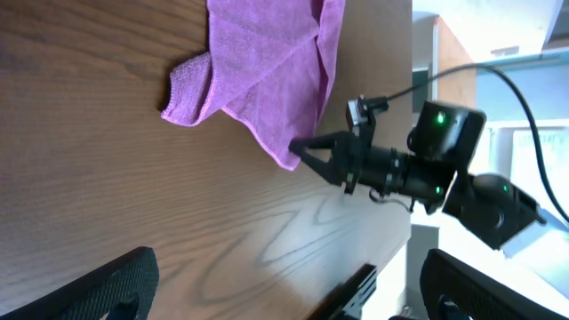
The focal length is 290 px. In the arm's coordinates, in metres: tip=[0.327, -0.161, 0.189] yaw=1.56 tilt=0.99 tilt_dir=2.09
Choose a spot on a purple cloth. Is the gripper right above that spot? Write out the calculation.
Purple cloth: pixel (261, 78)
Going straight down, the gripper lands at: (73, 200)
Gap right in the image ≈ 0.202 m
Gap up in the image ≈ 0.133 m
Image right, in the arm's axes = (cos(yaw), sin(yaw)) = (cos(1.56), sin(1.56)) = (0.011, 1.000)
Image up, in the arm's axes = (-sin(yaw), cos(yaw)) = (-1.000, 0.011)
Move = gap right × image right + gap up × image up = 0.202 × (0.011, 1.000) + 0.133 × (-1.000, 0.011) = (-0.131, 0.203) m
Target = tip + move = (0.327, -0.161) + (-0.131, 0.203) = (0.196, 0.042) m
Distance to move = √((-0.131)² + 0.203²) = 0.242 m
Lined up (within 0.02 m)? 0.242 ≥ 0.02, so no
